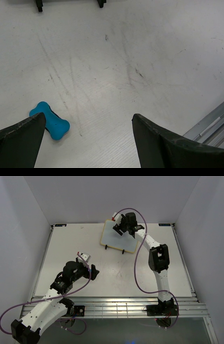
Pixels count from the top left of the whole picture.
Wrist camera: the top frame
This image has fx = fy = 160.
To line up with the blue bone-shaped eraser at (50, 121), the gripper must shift left.
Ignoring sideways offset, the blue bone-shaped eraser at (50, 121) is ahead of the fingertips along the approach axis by 64 millimetres.
